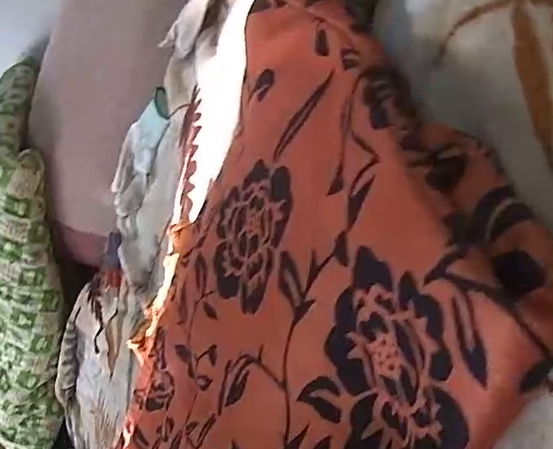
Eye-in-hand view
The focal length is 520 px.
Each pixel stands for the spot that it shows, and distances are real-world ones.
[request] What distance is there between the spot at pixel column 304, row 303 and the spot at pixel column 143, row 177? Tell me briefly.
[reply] Best guess: 50.7 cm.
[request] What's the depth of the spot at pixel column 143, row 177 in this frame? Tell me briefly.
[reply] Approximately 65.0 cm.
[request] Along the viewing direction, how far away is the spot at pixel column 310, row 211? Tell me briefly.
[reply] 19.2 cm or so.
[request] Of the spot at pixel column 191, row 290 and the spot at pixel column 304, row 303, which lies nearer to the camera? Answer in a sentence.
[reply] The spot at pixel column 304, row 303 is in front.
